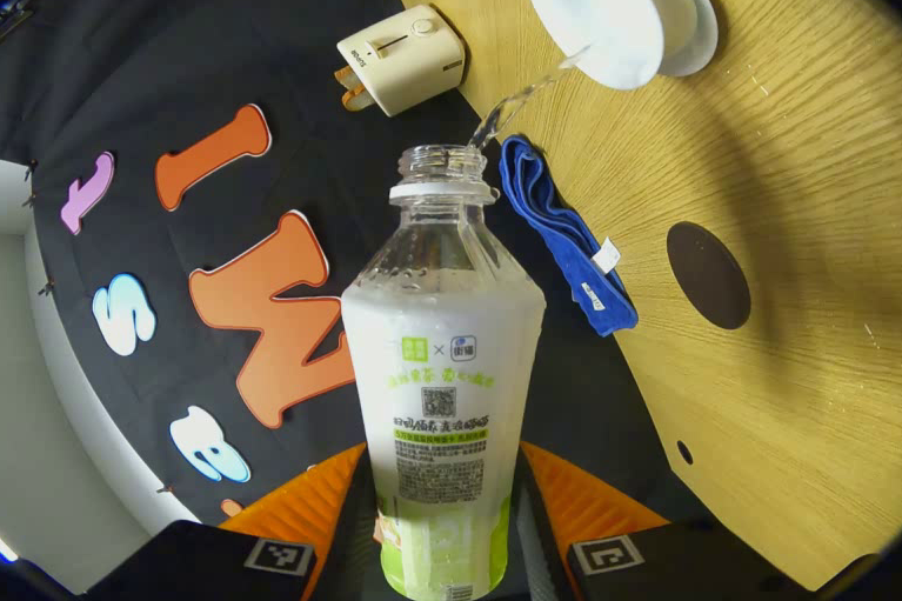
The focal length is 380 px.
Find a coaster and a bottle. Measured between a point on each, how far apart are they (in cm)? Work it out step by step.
Coaster: at (708, 273), depth: about 21.5 cm
Bottle: at (441, 375), depth: about 8.6 cm
Gap in the image plane: about 19.3 cm
Depth gap = 21.5 - 8.6 = 12.9 cm
Distance = sqrt(gap in the image plane^2 + depth gap^2) = sqrt(19.3^2 + 12.9^2) = 23.2 cm
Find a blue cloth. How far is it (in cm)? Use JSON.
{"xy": [563, 235], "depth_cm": 42.7}
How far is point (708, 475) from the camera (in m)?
0.38
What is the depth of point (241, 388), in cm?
62.7
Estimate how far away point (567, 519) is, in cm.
7.8
